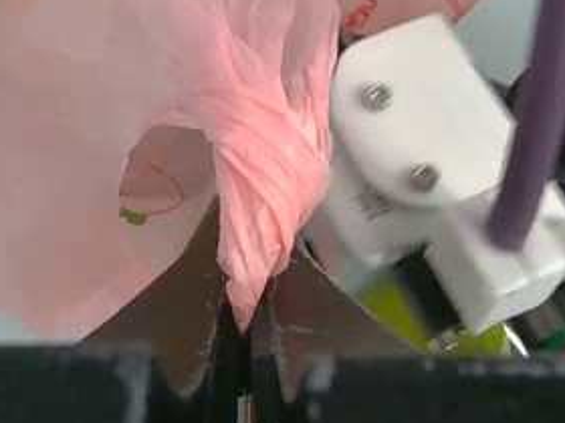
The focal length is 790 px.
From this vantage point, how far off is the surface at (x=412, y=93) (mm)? About 159 millimeters.
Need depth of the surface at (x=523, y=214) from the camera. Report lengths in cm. About 13.4 centimeters.
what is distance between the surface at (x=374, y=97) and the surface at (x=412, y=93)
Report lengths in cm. About 0.8 centimeters.
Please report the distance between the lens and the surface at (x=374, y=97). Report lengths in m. About 0.159 meters.
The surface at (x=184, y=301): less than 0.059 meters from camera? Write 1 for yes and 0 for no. 0
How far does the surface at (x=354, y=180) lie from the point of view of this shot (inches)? About 6.2 inches.
